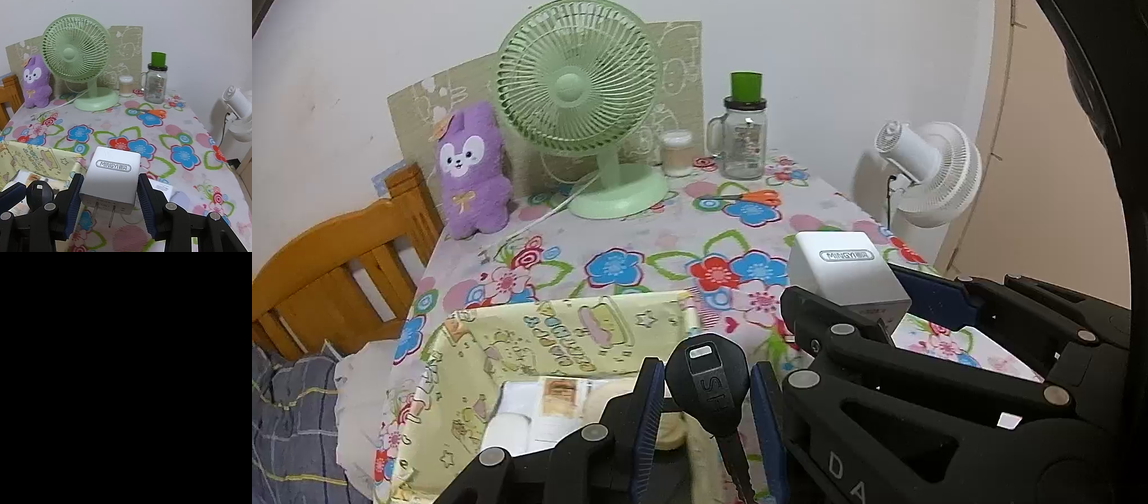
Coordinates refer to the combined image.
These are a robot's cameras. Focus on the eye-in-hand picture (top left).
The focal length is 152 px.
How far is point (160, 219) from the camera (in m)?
0.070
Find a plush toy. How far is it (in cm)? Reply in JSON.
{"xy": [36, 81], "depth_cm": 50.4}
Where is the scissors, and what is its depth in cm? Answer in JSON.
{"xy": [154, 112], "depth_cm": 48.6}
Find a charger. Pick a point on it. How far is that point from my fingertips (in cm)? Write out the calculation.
Where the fingertips would meet: pixel (111, 181), depth ~ 12.9 cm
Charger: pixel (114, 175), depth ~ 10.6 cm
Ahead = object depth - fingertip depth = 10.6 - 12.9 = -2.3 cm
Right of the fingertips ~ 0.2 cm
Down from the fingertips ~ -1.1 cm
Distance = sqrt(ahead**2 + right**2 + down**2) = sqrt((-2.3)**2 + 0.2**2 + (-1.1)**2) = 2.6 cm
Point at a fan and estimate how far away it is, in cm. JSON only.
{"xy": [75, 52], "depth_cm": 34.1}
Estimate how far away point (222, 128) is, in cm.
62.8
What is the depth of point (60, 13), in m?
0.410
